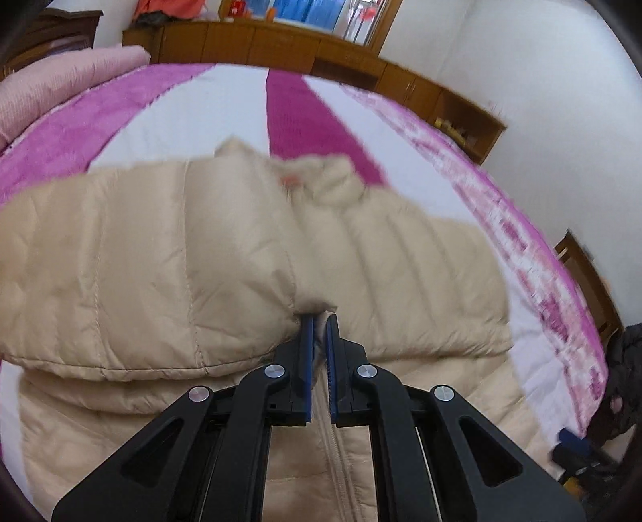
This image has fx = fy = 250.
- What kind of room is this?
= It looks like a bedroom.
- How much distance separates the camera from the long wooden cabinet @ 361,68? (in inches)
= 63
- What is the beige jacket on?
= a striped bedspread
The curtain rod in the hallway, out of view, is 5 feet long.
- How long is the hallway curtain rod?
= 5 feet
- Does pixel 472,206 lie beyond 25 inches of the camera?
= no
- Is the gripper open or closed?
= The gripper is almost closed, with its fingertips close together.
